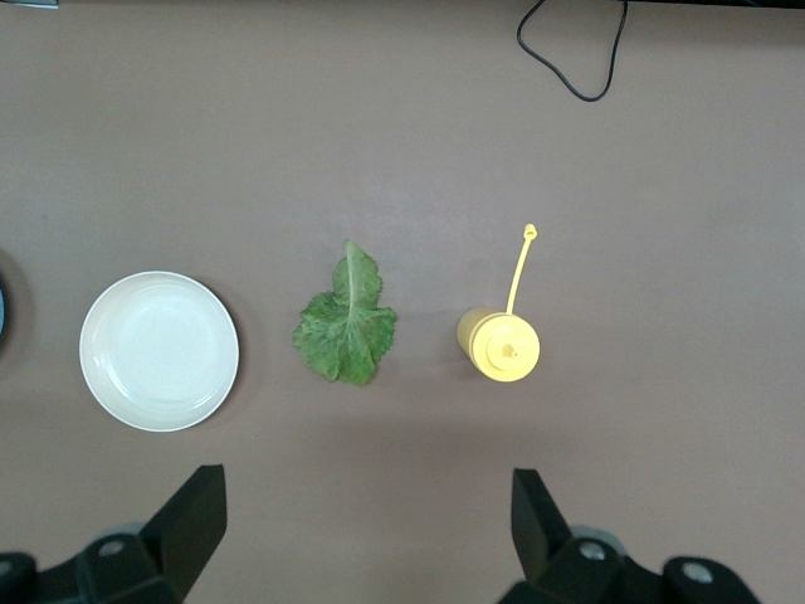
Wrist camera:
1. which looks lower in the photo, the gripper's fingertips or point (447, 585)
Point (447, 585)
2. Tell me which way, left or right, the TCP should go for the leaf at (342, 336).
Left
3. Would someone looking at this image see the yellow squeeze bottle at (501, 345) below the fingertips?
No
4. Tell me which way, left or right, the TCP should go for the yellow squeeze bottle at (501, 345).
Right
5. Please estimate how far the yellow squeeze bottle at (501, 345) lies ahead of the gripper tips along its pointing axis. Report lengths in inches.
10.8 inches
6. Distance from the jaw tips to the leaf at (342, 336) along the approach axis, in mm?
433 millimetres
